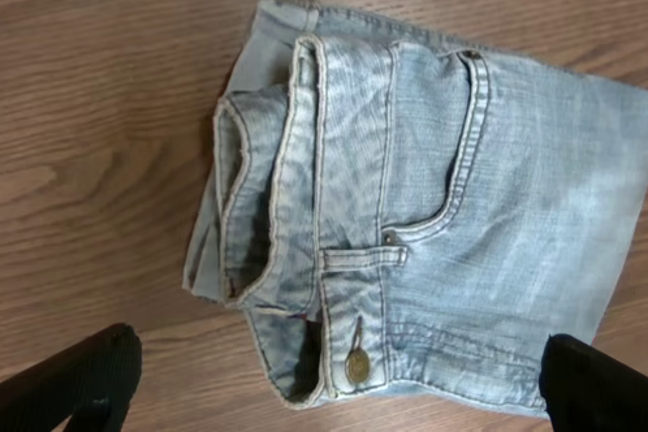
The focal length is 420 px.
the shorts near (446, 198) lateral displacement from the jaws = 6.3 cm right
the shorts near (446, 198) ahead of fingertips along the gripper's axis = 16.0 cm
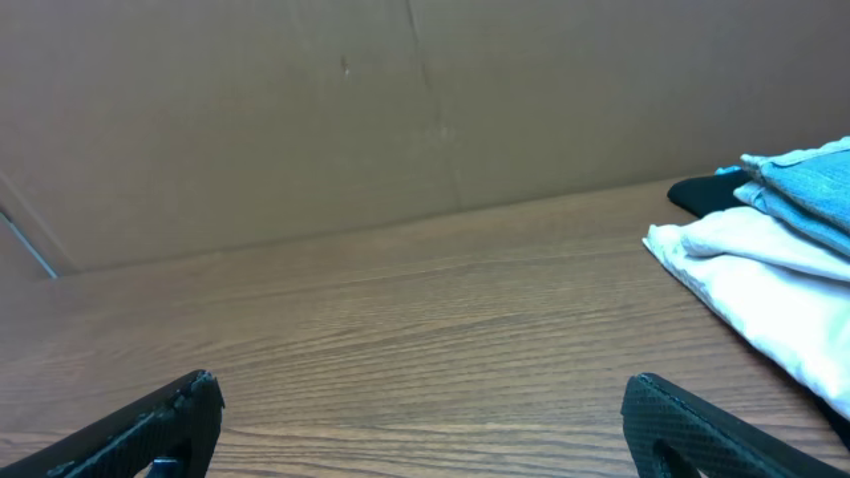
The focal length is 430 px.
the shorts near (810, 186) lateral displacement from the jaws = 30.7 cm right
the beige garment near (769, 271) ahead of fingertips along the gripper's axis = 21.0 cm
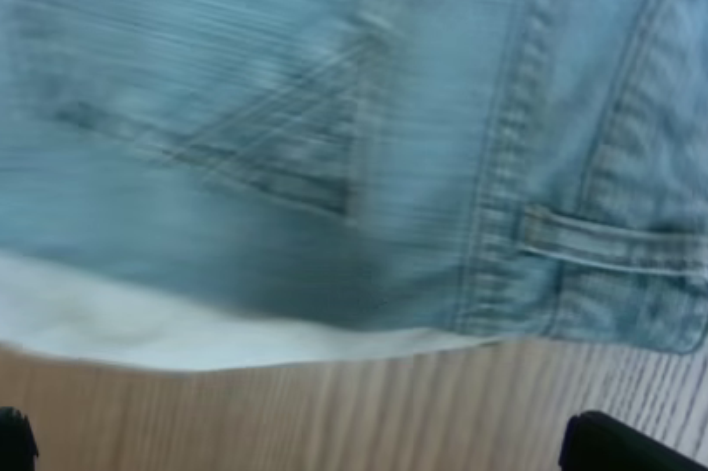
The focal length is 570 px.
the shorts near (265, 79) lateral displacement from the jaws = 0.9 cm left
the shorts near (265, 79) ahead of fingertips along the gripper's axis = 9.5 cm
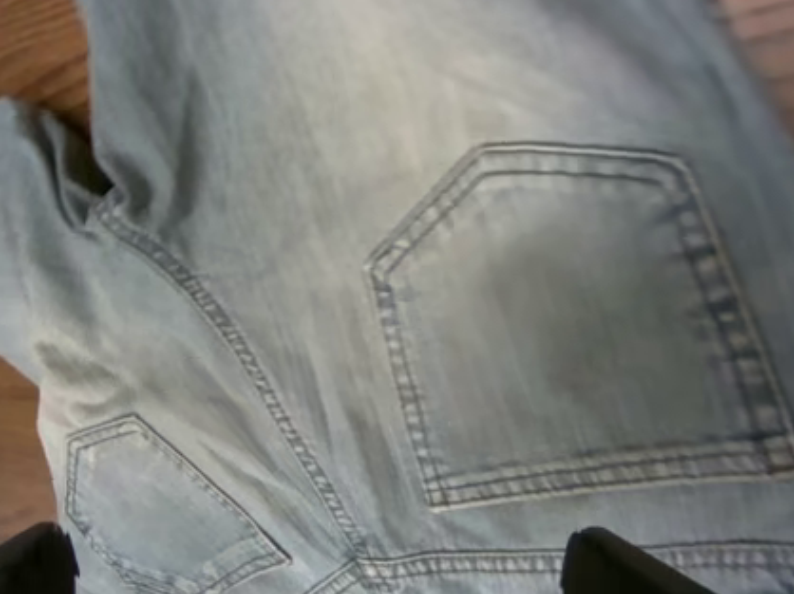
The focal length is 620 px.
the back pocket lateral displacement from the jaws = 9.5 cm right
the back pocket ahead of fingertips along the gripper's axis = 13.4 cm
